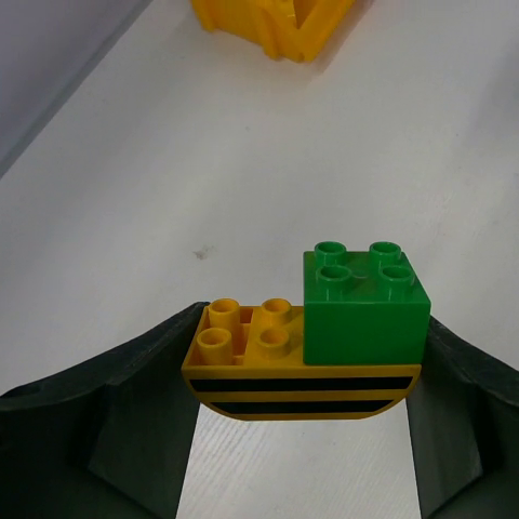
Question: If the yellow lego near (243, 368) stays put and the green brick near (367, 302) is nudged so they separate, which way is the green brick near (367, 302) nudged, left or right, as the camera sees it?
Answer: Right.

Question: Right or left: which direction should I push the green brick near (367, 302) to widen its gap from the photo's centre line?
Answer: Right.

